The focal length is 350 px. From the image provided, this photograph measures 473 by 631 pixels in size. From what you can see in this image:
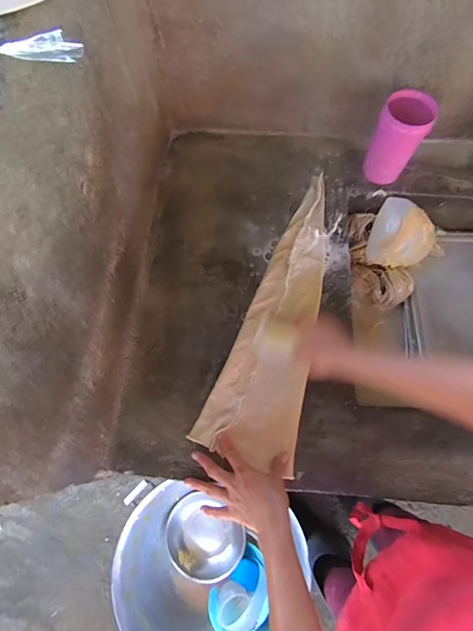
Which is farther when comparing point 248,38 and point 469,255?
point 469,255

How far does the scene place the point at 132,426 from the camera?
550 millimetres

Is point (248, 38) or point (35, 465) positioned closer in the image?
point (35, 465)

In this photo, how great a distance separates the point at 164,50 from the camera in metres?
0.590

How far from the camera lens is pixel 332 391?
1.823 ft

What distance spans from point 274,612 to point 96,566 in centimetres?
95.8

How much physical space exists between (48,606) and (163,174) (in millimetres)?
1283

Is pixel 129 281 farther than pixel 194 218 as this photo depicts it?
No

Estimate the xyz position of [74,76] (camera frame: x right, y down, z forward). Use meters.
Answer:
(-0.174, -0.256, 0.370)

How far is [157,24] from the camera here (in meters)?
0.555

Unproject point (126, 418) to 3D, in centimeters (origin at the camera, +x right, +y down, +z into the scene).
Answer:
(-17.7, 16.6, 55.4)

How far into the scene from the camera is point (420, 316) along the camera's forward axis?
705 millimetres

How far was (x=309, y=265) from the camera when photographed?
62.9 centimetres

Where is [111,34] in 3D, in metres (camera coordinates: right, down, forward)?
(-0.161, -0.362, 0.445)

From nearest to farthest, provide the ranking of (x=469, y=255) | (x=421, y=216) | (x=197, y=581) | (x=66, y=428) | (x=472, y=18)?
1. (x=66, y=428)
2. (x=472, y=18)
3. (x=421, y=216)
4. (x=469, y=255)
5. (x=197, y=581)

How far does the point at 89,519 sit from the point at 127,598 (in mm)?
280

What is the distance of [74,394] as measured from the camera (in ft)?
1.393

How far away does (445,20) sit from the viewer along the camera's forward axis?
52.6 centimetres

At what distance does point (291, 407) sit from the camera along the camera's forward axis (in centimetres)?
54.2

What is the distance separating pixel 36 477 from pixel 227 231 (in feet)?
1.589

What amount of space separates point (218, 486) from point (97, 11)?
621 mm

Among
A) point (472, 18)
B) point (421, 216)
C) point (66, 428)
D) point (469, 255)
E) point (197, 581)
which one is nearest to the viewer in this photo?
point (66, 428)

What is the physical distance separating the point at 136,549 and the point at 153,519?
8.1 cm
